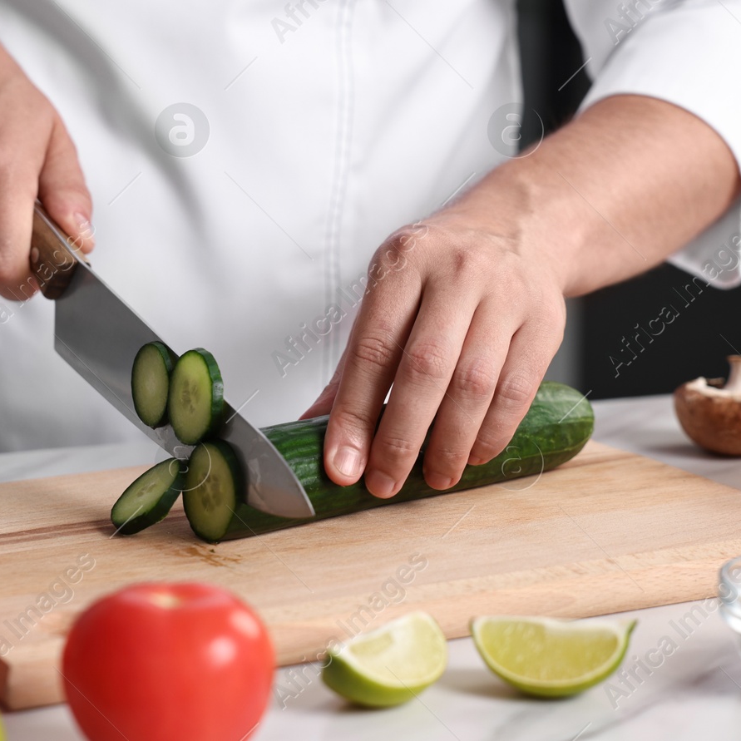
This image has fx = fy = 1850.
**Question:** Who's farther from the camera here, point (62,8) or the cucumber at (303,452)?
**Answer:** point (62,8)

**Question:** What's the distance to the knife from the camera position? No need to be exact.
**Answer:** 77 cm

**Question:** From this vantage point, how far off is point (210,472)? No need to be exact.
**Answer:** 72 cm

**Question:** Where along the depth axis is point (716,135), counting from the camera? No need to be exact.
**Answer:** 88 cm

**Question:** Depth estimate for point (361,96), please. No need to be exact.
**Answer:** 94 cm

